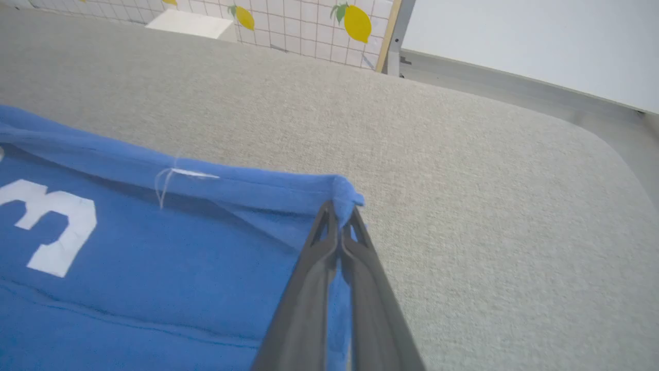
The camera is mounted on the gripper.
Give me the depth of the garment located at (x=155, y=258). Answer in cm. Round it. approx. 15 centimeters
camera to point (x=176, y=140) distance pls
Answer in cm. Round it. approx. 20 centimeters
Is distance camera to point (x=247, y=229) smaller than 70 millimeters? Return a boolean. false
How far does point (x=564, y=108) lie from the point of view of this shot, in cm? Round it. approx. 83 centimeters
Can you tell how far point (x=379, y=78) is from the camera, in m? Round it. approx. 0.28 meters
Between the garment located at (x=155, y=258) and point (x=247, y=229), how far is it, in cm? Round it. approx. 6 centimeters
